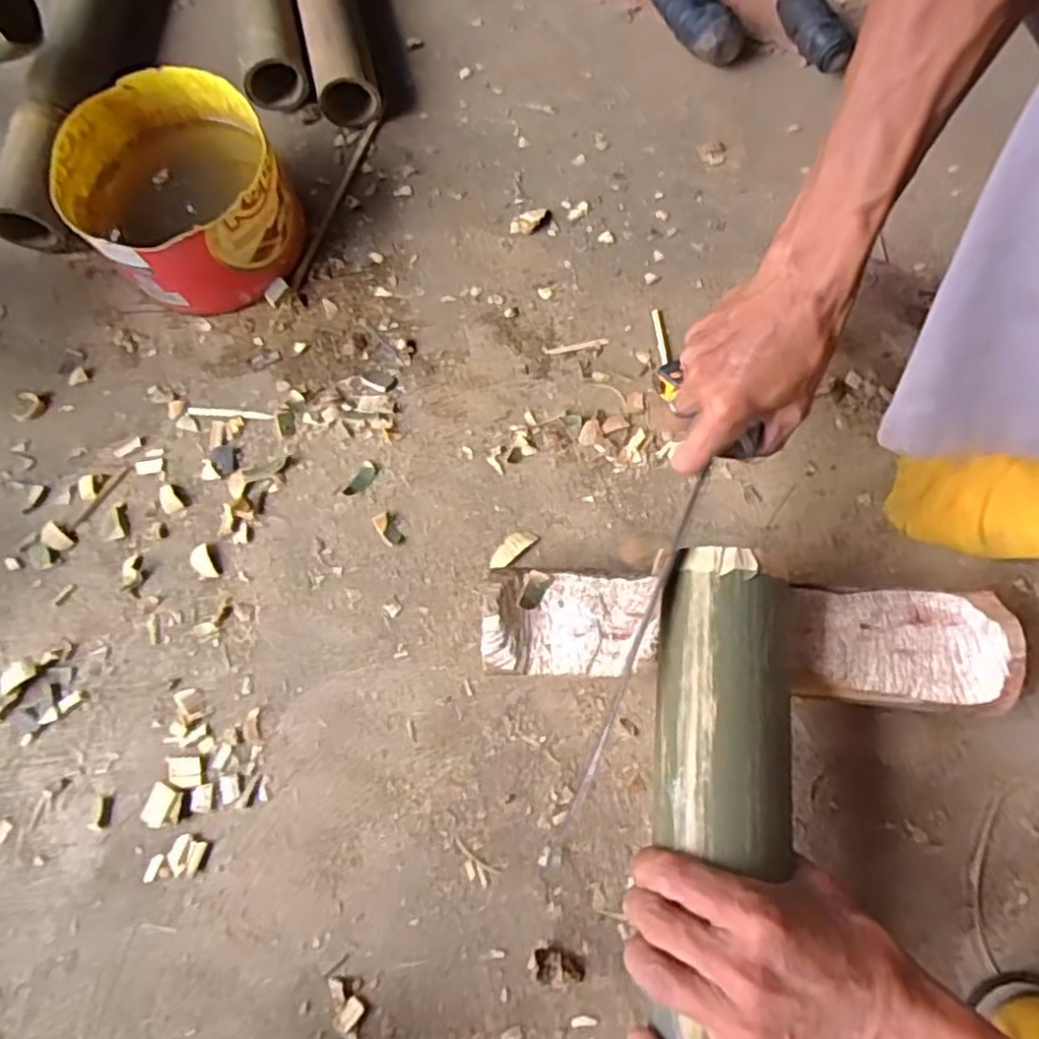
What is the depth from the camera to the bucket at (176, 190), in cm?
57.5
